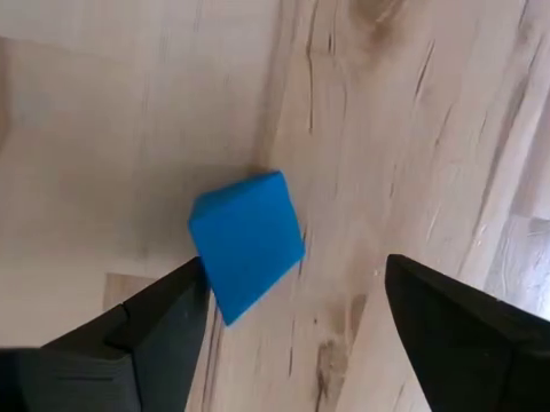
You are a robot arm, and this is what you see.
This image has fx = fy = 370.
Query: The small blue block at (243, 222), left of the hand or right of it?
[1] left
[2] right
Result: 1
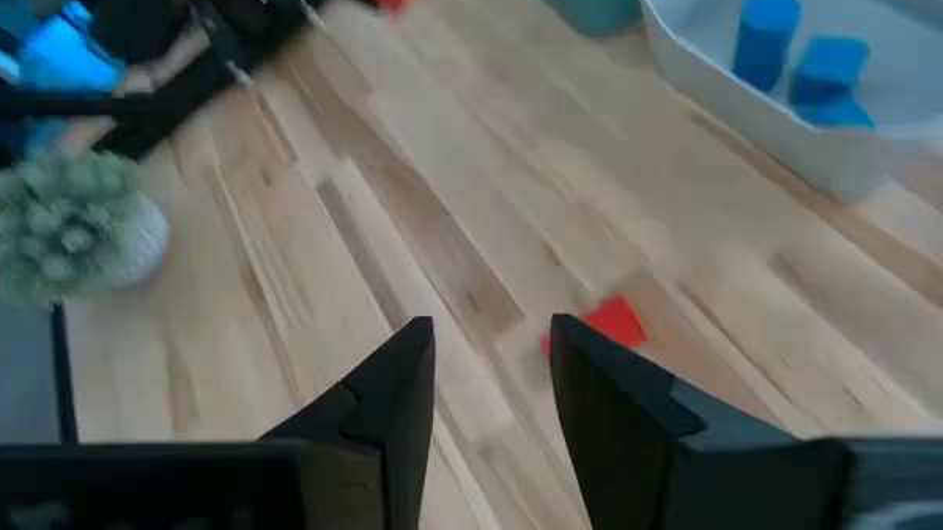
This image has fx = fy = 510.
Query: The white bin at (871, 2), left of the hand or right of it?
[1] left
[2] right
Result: 2
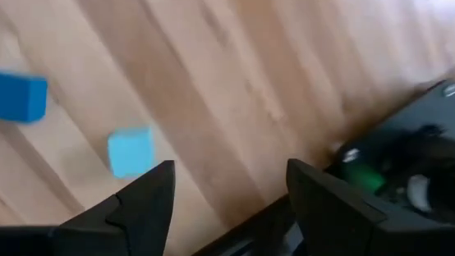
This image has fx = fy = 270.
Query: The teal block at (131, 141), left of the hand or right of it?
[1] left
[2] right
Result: 1
